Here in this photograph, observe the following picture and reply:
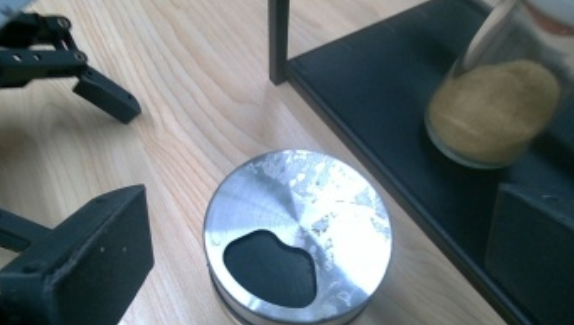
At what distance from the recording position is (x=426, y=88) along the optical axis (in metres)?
0.279

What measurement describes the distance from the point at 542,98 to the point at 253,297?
178mm

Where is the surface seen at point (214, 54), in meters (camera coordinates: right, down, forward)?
(-0.057, -0.085, 0.291)

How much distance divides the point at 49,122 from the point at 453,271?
27.2cm

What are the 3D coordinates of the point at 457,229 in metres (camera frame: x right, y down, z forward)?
(0.099, 0.039, 0.213)

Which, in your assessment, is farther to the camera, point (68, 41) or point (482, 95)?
point (68, 41)

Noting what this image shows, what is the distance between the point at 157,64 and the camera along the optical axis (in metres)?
0.280

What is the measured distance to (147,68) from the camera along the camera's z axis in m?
0.277

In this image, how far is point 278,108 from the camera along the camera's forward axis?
26.5cm

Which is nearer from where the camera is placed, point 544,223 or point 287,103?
point 544,223

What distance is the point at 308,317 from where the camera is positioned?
0.097 m

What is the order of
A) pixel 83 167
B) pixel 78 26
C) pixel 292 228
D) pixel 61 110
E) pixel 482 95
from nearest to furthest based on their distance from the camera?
pixel 292 228 < pixel 482 95 < pixel 83 167 < pixel 61 110 < pixel 78 26

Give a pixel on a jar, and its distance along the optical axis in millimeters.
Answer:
(297,229), 110 millimeters

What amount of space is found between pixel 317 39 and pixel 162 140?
154mm

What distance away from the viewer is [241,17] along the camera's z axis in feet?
1.044

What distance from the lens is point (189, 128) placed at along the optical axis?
0.821 ft

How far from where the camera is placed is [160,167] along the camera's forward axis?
0.232 m

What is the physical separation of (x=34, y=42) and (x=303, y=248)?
22.6 centimetres
